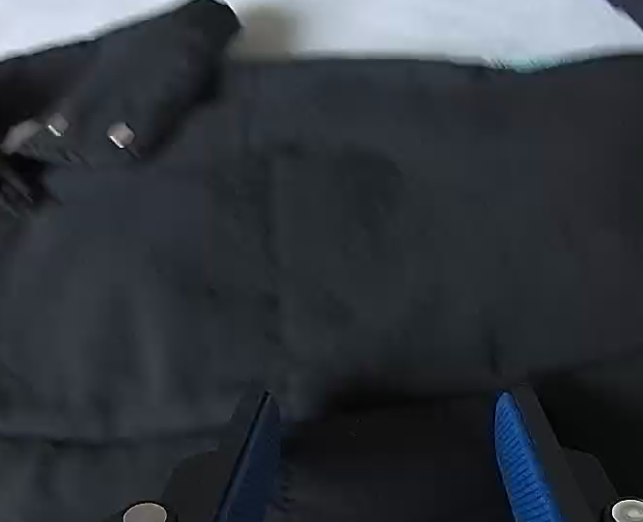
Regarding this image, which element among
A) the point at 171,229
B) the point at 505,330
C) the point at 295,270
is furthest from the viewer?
the point at 171,229

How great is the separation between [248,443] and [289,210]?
0.367 feet

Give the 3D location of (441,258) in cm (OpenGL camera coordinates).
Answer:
(3.3, 0.1, -16.2)

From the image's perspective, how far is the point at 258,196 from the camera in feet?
0.697

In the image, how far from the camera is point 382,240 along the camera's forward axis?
17.4 cm

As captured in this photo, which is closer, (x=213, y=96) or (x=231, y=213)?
(x=231, y=213)

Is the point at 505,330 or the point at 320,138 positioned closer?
the point at 505,330

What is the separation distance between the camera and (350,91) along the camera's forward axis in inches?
9.63

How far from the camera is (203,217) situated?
0.711ft

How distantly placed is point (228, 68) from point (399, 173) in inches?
5.99

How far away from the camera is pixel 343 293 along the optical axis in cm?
16.7

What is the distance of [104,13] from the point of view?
485 millimetres

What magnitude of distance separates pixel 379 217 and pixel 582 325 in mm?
71

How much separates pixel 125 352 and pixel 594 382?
14.0 cm

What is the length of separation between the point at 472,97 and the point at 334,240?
0.077 metres

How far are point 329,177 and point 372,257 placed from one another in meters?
0.041

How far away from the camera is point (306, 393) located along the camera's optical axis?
15.2 centimetres

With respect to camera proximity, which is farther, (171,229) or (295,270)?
(171,229)

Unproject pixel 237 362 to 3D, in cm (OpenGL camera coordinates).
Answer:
(-2.5, -2.9, -16.9)

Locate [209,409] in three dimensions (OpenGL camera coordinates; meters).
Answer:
(-0.032, -0.042, -0.164)

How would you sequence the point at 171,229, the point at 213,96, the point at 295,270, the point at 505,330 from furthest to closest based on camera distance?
the point at 213,96 > the point at 171,229 > the point at 295,270 > the point at 505,330

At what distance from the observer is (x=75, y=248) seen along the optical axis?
229 mm

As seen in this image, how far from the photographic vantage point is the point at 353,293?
166 millimetres
